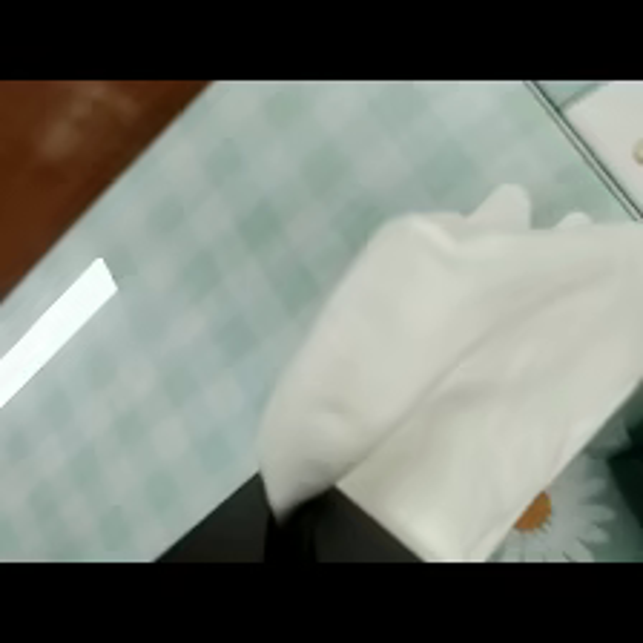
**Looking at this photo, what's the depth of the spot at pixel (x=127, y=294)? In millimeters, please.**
Around 710 mm

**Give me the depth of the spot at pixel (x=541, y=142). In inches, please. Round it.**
Around 21 in

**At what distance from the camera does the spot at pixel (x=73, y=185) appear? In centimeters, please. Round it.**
Around 75 cm

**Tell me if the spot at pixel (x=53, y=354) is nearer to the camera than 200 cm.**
Yes

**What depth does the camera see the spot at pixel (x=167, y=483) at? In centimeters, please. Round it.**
Around 68 cm

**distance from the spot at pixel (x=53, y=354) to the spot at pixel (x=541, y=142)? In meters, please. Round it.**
Around 0.55 m

